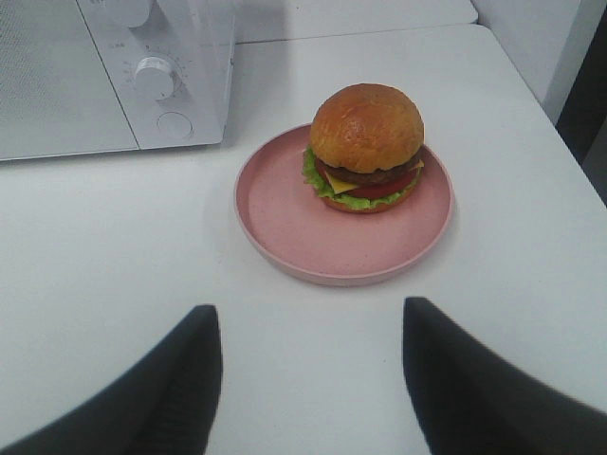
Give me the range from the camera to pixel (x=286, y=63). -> 66.6 centimetres
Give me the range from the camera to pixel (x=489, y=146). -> 52.8 centimetres
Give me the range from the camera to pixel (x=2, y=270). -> 45.1 centimetres
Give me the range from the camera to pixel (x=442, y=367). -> 9.3 centimetres
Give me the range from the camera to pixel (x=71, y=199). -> 50.9 centimetres
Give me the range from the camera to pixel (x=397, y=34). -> 70.1 centimetres
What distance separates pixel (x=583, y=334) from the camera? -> 37.6 centimetres
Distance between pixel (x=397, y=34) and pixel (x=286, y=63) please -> 17.4 centimetres
